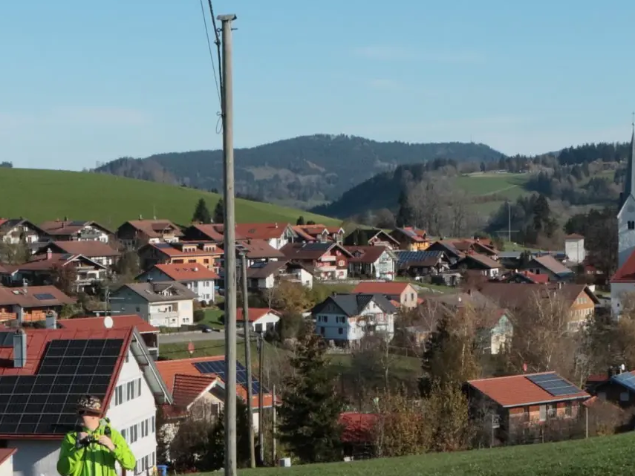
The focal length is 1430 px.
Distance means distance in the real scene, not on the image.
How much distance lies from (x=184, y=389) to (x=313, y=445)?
13.0 metres

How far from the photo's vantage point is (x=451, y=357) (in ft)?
258

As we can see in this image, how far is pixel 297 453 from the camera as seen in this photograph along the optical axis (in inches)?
2412

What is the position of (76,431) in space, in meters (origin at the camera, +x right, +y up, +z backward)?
(-2.13, -1.71, -12.49)

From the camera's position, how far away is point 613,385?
259ft

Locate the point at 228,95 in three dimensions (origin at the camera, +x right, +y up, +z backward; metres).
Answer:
(-1.22, 1.94, -19.62)

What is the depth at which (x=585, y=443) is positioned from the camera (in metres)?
32.3

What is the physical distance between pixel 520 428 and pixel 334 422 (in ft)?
35.2

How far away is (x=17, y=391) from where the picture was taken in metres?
51.3

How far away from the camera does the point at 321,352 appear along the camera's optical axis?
63.7 meters

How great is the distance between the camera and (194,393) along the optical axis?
71.7 m

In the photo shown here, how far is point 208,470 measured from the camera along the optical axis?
59.0 m

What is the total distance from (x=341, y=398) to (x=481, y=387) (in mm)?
6932

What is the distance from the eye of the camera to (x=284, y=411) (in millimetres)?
61387

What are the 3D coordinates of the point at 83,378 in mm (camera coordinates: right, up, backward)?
(-8534, -5131, -51710)
